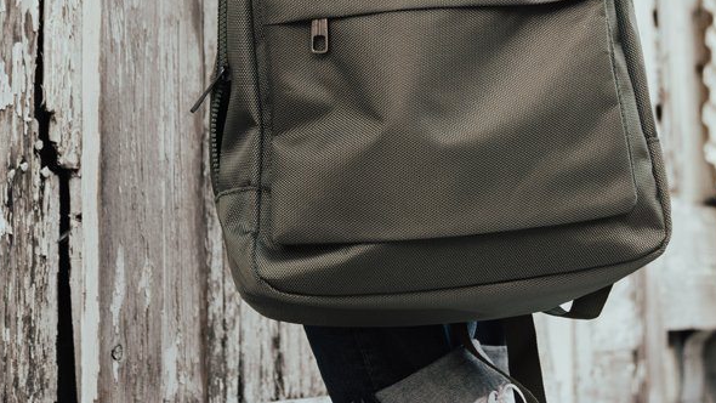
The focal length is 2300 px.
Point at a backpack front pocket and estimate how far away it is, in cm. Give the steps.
Location: (441, 83)
Edges: (272, 101), (611, 67)
Size in the image = √((611 - 272)² + (101 - 67)²) = 341 px
Actual size ≈ 25.0 cm
Distance = focal length · actual size / size in the image = 2300 · 25.0 / 341 = 168.6 cm
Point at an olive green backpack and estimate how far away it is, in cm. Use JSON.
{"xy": [422, 16], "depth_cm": 168.5}
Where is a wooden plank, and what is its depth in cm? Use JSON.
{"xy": [147, 68], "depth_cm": 209.0}
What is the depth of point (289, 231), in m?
1.689
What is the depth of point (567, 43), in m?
1.710
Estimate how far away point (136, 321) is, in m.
2.038
